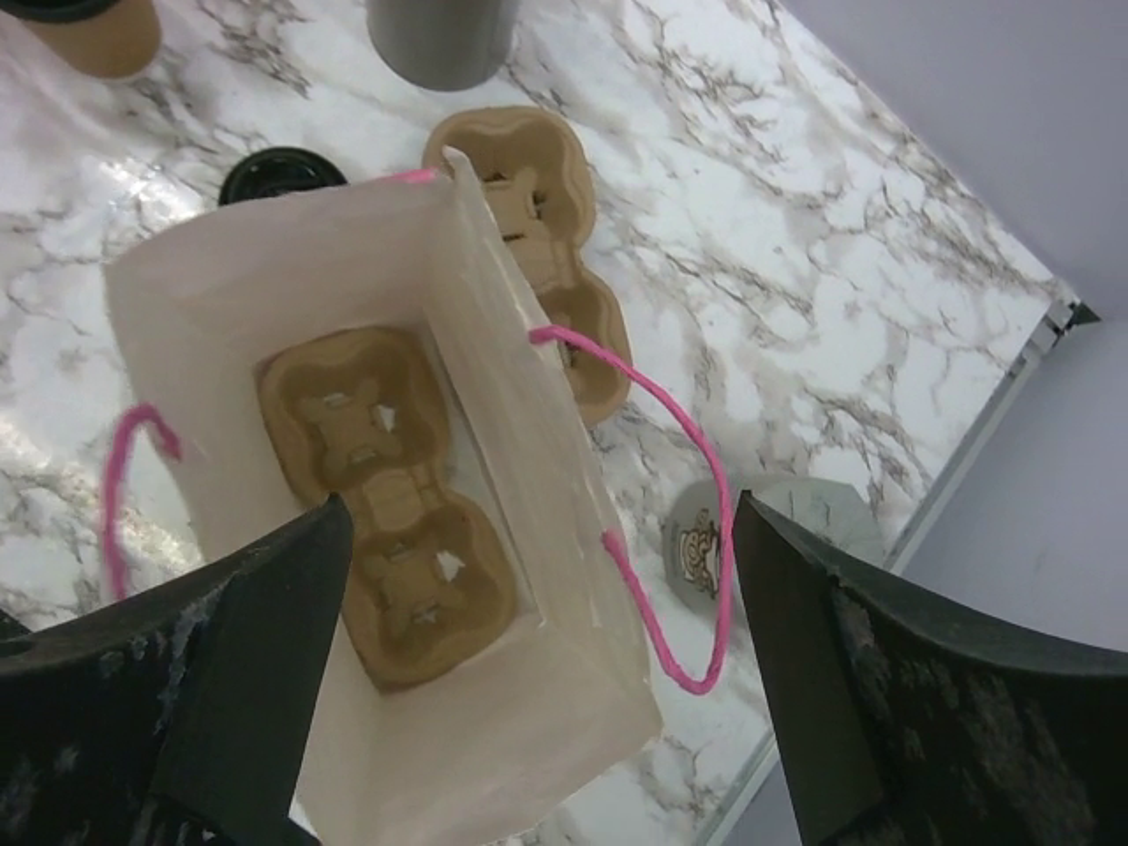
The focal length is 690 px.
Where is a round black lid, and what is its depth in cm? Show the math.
Pixel: (275, 171)
Endpoints: (224, 181), (330, 162)
Span in pixels = sqrt((330 - 224)^2 + (181 - 162)^2) = 108 px
Physical span: about 6.9 cm
Depth = focal length * physical span / span in pixels = 690 * 6.9 / 108 = 44.1 cm
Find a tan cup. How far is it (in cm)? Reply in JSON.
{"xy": [111, 44], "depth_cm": 41.4}
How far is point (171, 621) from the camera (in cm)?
8.5
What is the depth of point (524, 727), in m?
0.29
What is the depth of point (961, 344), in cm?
58.1
